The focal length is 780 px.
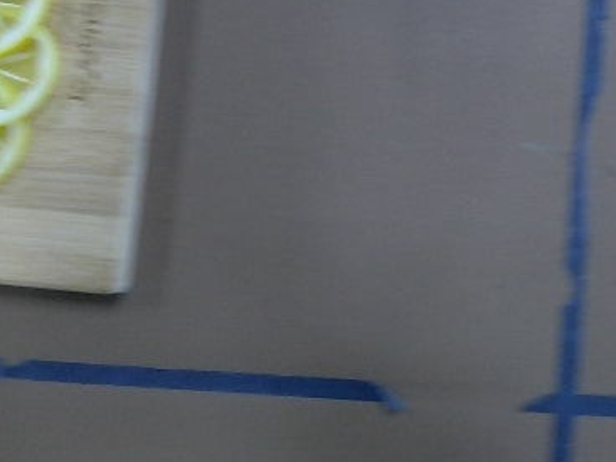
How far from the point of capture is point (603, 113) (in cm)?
35.2

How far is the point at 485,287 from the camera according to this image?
1.183ft

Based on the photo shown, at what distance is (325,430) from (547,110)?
18.3 cm

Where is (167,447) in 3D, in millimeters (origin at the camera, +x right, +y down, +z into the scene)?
(-67, 103, 380)

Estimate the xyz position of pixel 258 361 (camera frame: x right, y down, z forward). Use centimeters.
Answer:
(-2.3, 6.2, 37.4)

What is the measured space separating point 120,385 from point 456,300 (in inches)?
6.52

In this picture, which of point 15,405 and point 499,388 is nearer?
point 499,388

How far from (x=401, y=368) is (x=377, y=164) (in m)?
0.097

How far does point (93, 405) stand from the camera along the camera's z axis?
384 millimetres

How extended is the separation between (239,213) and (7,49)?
128 mm

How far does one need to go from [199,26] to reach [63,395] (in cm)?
18.8

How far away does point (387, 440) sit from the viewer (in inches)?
14.48

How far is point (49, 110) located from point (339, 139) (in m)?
0.134

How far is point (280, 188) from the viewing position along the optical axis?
1.216 ft

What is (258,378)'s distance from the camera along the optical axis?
37.4 centimetres

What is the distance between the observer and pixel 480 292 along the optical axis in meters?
0.361

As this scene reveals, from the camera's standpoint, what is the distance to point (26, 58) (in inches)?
14.24

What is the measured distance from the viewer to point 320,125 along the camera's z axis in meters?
0.368

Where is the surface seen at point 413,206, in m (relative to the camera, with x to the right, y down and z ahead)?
(0.050, -0.011, 0.364)
